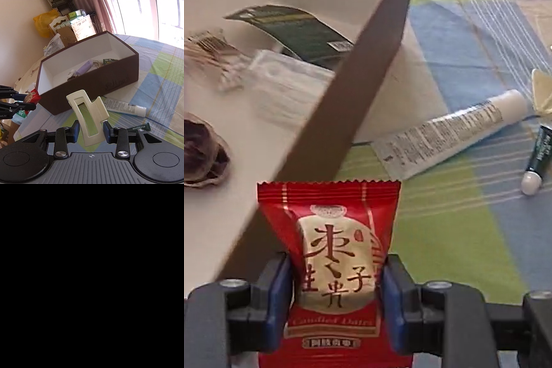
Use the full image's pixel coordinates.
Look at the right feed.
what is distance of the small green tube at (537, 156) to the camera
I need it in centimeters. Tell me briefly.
The small green tube at (537, 156) appears at a camera distance of 38.3 centimeters.
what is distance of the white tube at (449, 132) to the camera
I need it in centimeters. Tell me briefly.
The white tube at (449, 132) appears at a camera distance of 38.4 centimeters.
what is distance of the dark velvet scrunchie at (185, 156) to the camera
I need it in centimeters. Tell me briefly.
The dark velvet scrunchie at (185, 156) appears at a camera distance of 32.1 centimeters.
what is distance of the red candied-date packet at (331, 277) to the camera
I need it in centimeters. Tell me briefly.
The red candied-date packet at (331, 277) appears at a camera distance of 14.2 centimeters.
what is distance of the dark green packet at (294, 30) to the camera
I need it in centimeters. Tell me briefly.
The dark green packet at (294, 30) appears at a camera distance of 41.0 centimeters.
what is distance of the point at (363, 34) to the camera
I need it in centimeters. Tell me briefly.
The point at (363, 34) appears at a camera distance of 28.0 centimeters.
